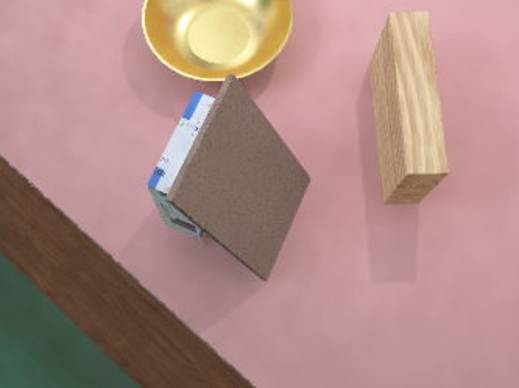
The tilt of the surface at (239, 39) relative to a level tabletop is 0°.
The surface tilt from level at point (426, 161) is 0°.
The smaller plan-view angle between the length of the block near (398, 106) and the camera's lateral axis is 88°.
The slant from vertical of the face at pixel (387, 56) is 1°.
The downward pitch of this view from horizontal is 71°.
